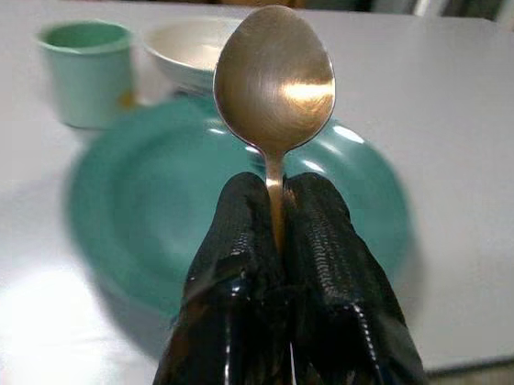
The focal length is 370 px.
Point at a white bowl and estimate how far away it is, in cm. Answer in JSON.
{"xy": [190, 49], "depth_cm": 42.4}
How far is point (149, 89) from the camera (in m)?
0.405
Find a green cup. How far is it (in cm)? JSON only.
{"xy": [88, 69], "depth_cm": 30.3}
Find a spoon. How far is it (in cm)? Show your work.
Location: (273, 78)
Endpoints: (244, 140), (334, 102)
Apparent size = √((334 - 244)² + (140 - 102)²) = 98 px
Physical size ≈ 3.2 cm
Distance = focal length × physical size / apparent size = 370 × 3.2 / 98 = 12.1 cm
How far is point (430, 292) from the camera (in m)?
0.242
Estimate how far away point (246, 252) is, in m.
0.064
